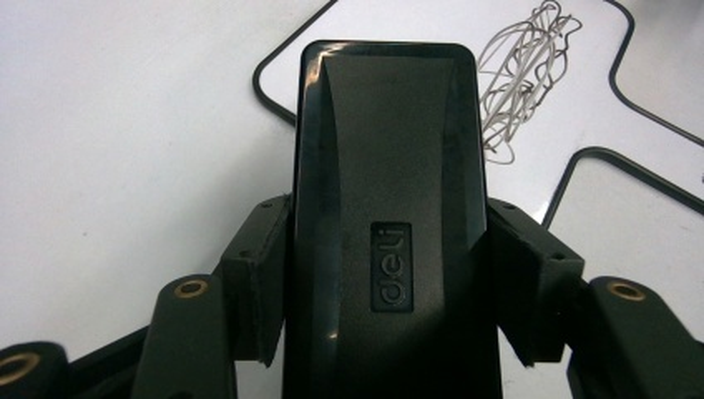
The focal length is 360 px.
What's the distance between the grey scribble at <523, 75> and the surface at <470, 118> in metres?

Approximately 0.145 meters.

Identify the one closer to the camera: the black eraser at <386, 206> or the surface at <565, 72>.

The black eraser at <386, 206>.

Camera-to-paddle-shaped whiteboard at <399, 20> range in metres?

Approximately 0.214 meters.

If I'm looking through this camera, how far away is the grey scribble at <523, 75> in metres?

Approximately 0.203 meters.

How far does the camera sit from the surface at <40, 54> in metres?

Approximately 0.184 meters.

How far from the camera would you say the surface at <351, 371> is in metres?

Approximately 0.071 meters.

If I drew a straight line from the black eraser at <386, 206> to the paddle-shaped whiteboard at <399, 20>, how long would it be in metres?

Approximately 0.174 meters.

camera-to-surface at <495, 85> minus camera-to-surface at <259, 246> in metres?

Approximately 0.130 meters.

